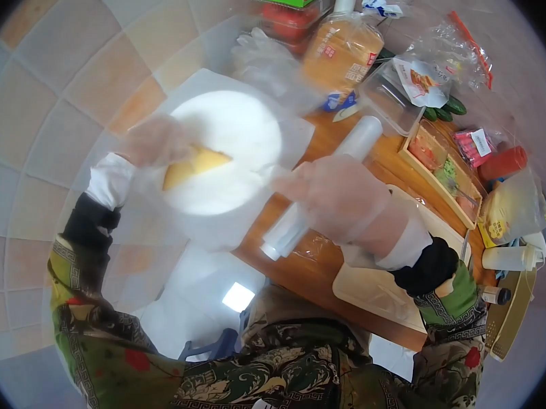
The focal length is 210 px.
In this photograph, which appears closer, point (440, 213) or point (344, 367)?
point (344, 367)

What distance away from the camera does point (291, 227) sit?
32.2 cm

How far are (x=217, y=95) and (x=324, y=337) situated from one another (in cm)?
52.0

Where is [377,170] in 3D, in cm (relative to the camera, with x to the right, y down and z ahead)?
(20.1, -6.7, 36.8)

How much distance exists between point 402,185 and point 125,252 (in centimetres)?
79.9

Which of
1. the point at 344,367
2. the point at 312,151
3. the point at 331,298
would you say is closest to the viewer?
the point at 344,367

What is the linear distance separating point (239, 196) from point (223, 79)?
269mm

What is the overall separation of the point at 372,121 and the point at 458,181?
0.273 metres

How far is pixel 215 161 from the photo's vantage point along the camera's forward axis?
0.367 meters

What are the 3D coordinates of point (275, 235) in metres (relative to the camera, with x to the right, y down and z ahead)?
(0.003, 0.048, 0.322)

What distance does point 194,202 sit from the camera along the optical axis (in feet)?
1.147

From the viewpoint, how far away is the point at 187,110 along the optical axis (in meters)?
0.379

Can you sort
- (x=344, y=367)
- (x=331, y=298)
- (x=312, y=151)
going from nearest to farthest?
(x=344, y=367) → (x=331, y=298) → (x=312, y=151)

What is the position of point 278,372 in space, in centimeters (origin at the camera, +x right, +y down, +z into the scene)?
(0.8, 19.7, 18.9)

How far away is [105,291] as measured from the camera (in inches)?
19.43

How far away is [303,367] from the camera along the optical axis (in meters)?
0.200

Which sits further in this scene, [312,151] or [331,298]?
[312,151]

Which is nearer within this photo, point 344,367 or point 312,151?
point 344,367

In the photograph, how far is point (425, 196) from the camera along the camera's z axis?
1.192 ft

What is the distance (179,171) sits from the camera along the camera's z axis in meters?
0.366

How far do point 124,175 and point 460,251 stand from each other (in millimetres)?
653

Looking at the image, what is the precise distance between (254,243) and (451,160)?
19.17 inches

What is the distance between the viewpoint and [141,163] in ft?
0.714
